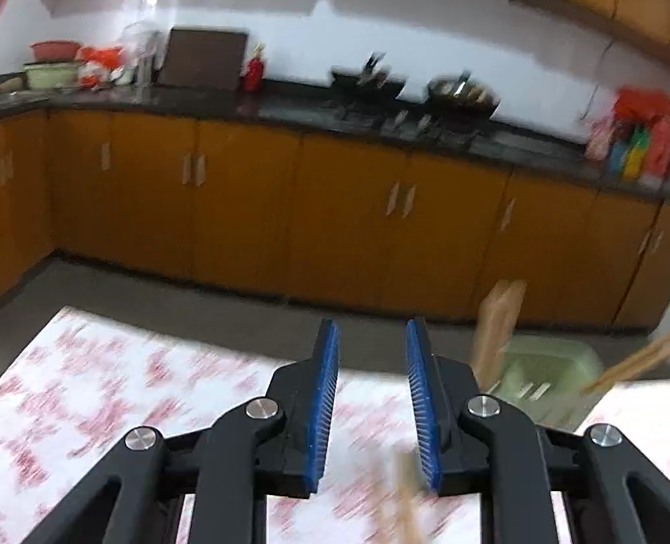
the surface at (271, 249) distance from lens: 1.50 m
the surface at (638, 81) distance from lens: 1.53 m
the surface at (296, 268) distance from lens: 1.53 m
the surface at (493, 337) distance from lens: 0.19 m
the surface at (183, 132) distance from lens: 1.29 m
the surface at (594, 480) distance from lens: 0.06 m
